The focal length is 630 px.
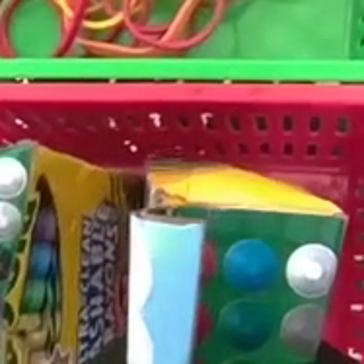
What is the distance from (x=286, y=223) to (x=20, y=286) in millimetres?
63

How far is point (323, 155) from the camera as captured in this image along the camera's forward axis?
0.623ft

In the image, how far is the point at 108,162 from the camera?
20.6cm

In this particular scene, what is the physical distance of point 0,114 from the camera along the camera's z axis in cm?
17.5

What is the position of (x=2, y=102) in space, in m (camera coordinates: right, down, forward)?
(-0.047, -0.021, 0.168)

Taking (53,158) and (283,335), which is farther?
(53,158)

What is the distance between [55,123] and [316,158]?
7.8cm

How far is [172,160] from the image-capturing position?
16.7 cm

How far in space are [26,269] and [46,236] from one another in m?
0.01

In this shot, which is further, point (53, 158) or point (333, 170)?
point (333, 170)

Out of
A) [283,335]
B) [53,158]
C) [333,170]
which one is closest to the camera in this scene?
[283,335]

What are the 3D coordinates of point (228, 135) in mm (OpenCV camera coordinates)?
(13, -13, 178)

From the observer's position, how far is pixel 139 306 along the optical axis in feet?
0.25

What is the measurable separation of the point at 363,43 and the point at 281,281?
130 millimetres

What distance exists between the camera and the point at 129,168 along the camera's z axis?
208mm

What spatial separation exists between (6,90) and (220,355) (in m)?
0.11

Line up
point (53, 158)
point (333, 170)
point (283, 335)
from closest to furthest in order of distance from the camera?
point (283, 335), point (53, 158), point (333, 170)

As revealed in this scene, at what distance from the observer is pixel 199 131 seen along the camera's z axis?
6.97 inches

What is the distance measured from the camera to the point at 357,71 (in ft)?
0.49

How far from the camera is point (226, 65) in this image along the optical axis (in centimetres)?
15.6

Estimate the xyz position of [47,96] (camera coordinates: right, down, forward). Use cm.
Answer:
(-3.5, -2.2, 16.5)
